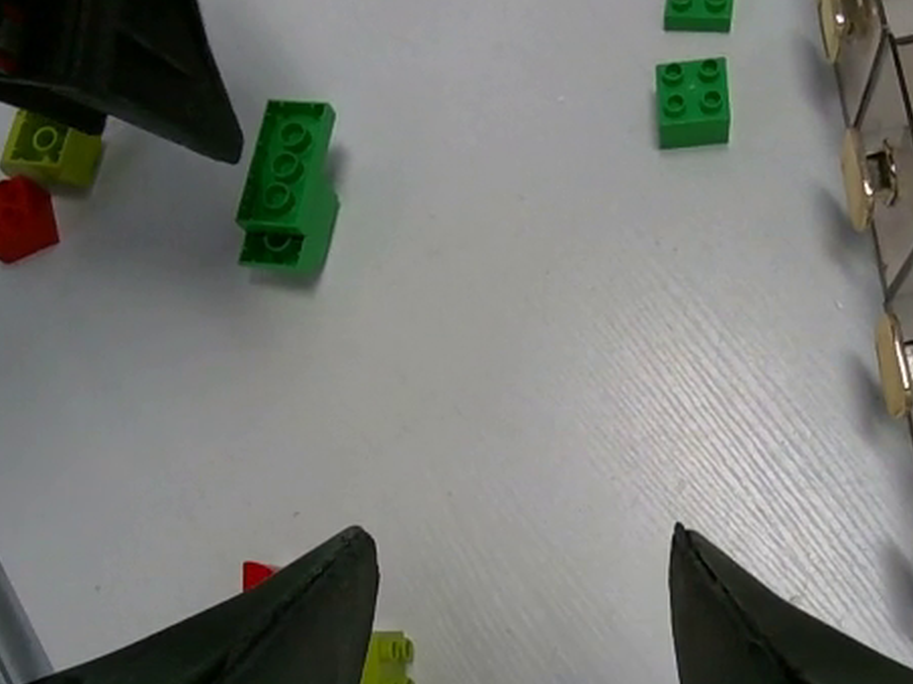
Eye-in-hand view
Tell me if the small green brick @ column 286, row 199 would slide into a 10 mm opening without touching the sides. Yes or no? no
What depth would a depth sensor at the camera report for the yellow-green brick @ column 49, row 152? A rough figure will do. 403 mm
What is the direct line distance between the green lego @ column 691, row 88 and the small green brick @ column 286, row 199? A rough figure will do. 189 mm
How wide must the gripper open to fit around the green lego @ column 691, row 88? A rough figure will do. 30 mm
